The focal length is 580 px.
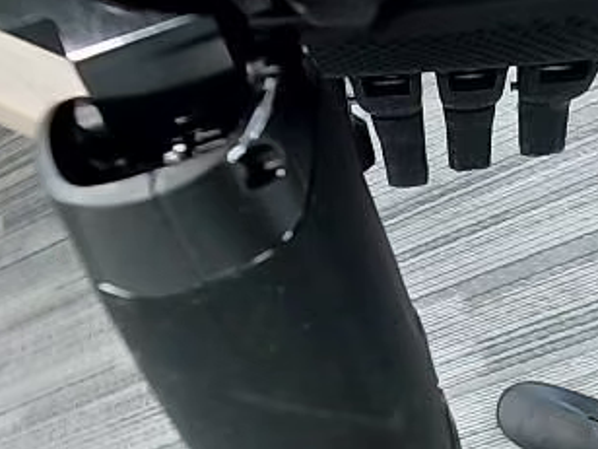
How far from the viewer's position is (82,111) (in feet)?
0.249

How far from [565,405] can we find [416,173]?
18.67 inches

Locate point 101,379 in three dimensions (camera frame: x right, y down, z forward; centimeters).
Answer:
(-25.7, 20.7, 84.1)

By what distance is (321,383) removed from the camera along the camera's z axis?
8.7 centimetres

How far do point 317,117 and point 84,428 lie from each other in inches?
33.83

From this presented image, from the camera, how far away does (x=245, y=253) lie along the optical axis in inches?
2.90

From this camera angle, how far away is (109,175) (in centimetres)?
7.5

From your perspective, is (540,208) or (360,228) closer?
(360,228)

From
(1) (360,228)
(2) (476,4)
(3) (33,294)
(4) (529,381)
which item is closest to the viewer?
(2) (476,4)

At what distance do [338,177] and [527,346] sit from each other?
1.894 feet

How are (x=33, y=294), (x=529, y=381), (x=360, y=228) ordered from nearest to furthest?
(x=360, y=228) < (x=529, y=381) < (x=33, y=294)

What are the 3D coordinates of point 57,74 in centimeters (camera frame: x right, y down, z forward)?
(-22.6, -14.4, 60.6)

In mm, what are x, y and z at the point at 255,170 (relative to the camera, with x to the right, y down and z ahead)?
(-5, -6, 70)

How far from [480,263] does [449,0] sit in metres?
0.606

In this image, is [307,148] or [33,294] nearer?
[307,148]

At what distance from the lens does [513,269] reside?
61.3 cm

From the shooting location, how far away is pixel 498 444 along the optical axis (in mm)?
585

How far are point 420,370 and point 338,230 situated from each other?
0.034m

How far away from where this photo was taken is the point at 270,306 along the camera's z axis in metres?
0.078

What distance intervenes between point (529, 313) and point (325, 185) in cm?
58.0

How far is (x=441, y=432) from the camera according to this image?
10.5 cm

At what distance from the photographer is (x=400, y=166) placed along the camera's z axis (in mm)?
150

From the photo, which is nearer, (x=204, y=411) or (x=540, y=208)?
(x=204, y=411)
